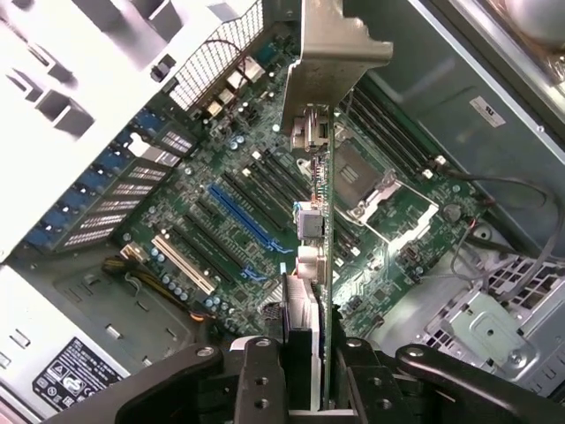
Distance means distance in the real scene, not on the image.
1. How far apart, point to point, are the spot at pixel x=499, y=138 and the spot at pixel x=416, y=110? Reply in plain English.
I'd say 9.7 centimeters.
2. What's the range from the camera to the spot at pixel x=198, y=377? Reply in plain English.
The camera is 9.3 centimeters from the spot at pixel x=198, y=377.
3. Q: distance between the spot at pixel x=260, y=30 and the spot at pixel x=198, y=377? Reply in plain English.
Roughly 33.0 centimeters in a straight line.
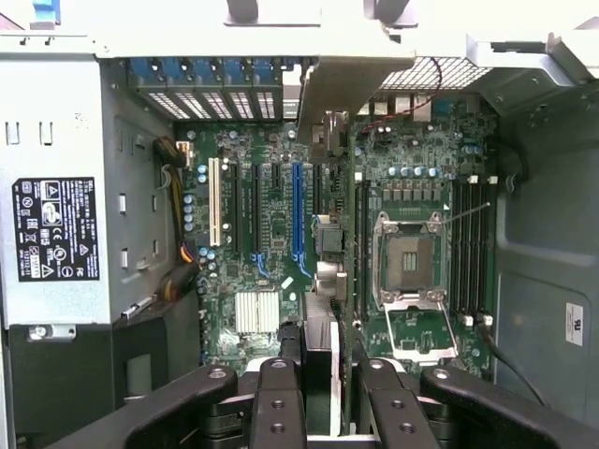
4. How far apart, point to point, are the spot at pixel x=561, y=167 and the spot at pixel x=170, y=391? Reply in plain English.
I'd say 32.8 centimeters.
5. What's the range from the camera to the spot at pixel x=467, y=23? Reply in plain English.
The camera is 38.7 centimeters from the spot at pixel x=467, y=23.
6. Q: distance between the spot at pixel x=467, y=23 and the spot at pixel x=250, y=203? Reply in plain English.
Roughly 29.9 centimeters in a straight line.
